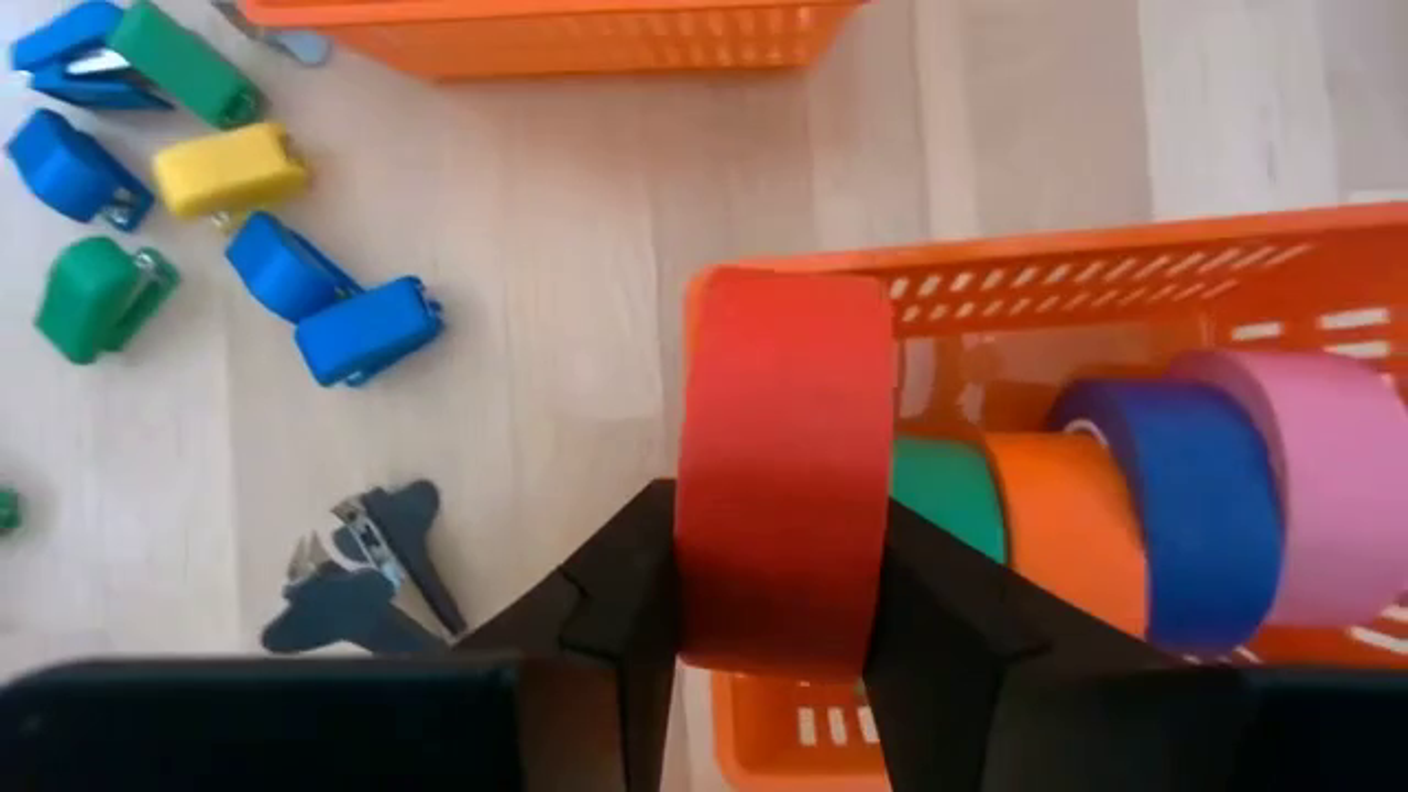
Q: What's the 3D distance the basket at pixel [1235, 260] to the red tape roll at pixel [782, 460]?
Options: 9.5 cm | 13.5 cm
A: 13.5 cm
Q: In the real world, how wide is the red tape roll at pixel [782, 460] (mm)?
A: 24 mm
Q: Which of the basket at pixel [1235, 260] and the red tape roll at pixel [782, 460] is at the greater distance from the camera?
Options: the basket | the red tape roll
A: the basket
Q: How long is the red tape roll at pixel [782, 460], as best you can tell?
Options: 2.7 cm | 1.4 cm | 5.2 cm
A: 5.2 cm
